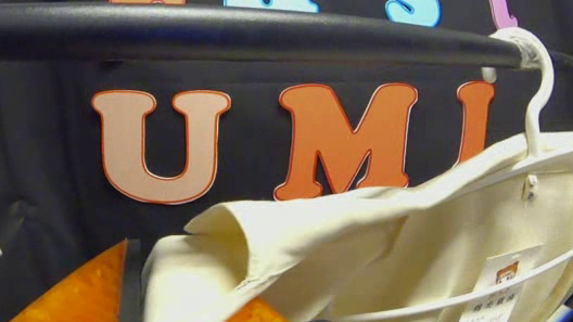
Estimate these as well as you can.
camera-to-point (29, 283) distance (cm)	76
distance camera to point (256, 105) (cm)	83
point (325, 194) z distance from camera (cm)	89
point (98, 211) depth (cm)	84
lens-to-point (348, 137) distance (cm)	88
